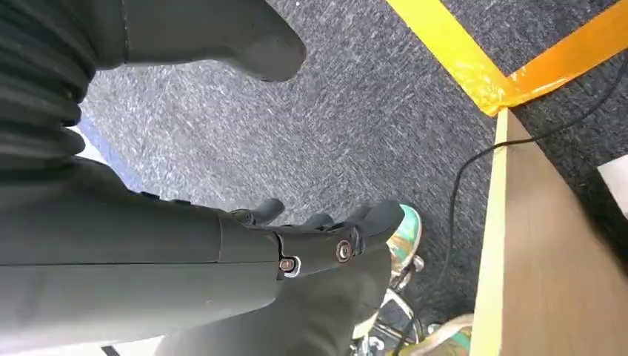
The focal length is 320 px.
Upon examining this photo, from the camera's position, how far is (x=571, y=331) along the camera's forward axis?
25.0 cm

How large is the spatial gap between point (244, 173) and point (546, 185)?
0.781 m

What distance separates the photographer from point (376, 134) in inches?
29.60

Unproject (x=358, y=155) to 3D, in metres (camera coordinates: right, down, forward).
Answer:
(0.108, -0.062, 0.796)

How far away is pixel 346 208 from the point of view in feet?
2.895

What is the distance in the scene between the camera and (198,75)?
3.016 feet

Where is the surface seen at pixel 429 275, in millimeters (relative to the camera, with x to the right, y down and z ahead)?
(305, 251, 844)

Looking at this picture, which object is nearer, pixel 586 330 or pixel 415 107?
pixel 586 330

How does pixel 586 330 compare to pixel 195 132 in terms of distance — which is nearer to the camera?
pixel 586 330

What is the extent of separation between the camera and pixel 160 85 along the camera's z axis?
1003mm

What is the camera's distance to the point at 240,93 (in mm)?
881

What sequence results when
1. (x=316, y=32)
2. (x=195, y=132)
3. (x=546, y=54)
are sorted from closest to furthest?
(x=546, y=54), (x=316, y=32), (x=195, y=132)

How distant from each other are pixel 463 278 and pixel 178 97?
0.962 m

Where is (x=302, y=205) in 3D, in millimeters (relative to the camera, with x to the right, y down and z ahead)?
(-35, 75, 953)

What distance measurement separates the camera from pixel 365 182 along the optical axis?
2.695ft

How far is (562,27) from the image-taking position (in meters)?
0.524

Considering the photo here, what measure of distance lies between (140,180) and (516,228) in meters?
1.349

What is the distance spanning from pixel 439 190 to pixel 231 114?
0.601 metres

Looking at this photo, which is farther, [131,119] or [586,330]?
[131,119]

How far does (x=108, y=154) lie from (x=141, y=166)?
0.657 feet

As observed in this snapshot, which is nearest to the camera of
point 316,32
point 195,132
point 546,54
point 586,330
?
point 586,330

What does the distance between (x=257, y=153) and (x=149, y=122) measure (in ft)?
1.483

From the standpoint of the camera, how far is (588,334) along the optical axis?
272 mm
